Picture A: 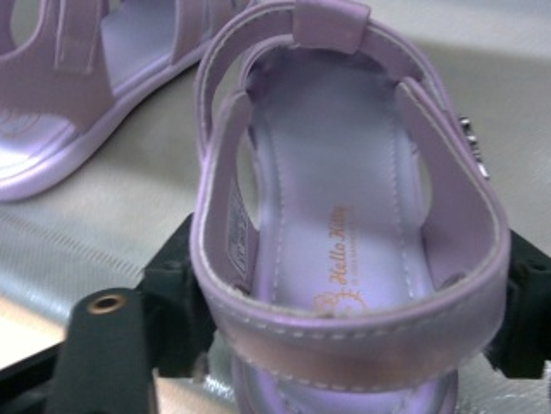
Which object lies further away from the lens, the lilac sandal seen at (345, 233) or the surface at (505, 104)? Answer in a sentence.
The surface at (505, 104) is further away.
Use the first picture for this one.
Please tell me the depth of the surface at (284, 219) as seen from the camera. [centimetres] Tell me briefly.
Close to 12.0cm.
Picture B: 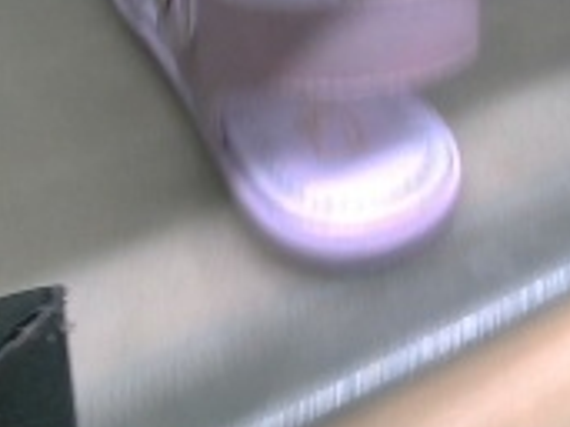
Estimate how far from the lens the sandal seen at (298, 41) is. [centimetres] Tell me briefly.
Close to 13.5cm.
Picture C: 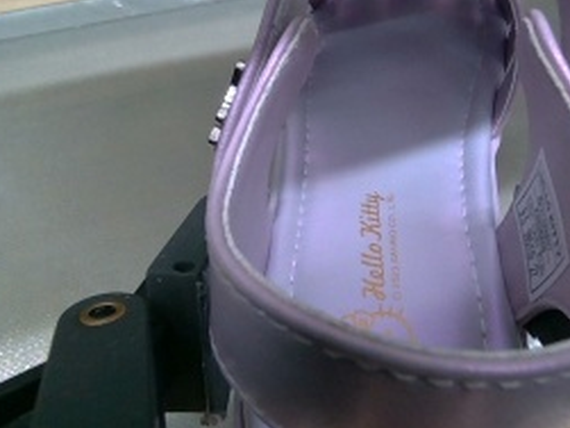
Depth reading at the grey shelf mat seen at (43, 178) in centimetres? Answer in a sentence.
That's 20.2cm.
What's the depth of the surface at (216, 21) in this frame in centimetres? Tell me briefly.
27.1cm or so.
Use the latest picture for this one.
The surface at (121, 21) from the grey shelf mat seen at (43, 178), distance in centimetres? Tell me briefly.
roughly 12.0cm
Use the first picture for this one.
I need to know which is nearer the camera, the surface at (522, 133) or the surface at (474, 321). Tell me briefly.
The surface at (474, 321).
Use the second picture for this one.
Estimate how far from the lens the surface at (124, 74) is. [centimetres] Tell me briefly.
21.1cm from the camera.
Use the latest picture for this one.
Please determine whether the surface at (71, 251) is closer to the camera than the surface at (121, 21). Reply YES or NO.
YES.
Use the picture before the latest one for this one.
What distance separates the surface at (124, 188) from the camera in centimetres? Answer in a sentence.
I'd estimate 18.4cm.
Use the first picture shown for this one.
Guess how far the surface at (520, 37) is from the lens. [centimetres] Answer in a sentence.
It's about 18.1cm away.
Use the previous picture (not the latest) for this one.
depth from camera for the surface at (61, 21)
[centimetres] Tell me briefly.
22.7cm or so.
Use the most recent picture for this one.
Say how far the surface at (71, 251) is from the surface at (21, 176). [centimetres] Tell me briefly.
Approximately 4.9cm.
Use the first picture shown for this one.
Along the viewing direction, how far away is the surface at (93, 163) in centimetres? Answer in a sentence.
The surface at (93, 163) sits about 16.5cm away.
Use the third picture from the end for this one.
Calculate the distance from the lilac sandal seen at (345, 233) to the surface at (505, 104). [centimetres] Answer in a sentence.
That's roughly 10.7cm.
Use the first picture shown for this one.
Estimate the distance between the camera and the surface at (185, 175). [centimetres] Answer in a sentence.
Its depth is about 15.6cm.
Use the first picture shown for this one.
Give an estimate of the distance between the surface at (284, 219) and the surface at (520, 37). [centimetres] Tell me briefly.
Looks like 16.4cm.
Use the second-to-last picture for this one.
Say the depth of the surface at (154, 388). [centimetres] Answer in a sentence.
I'd say 14.9cm.
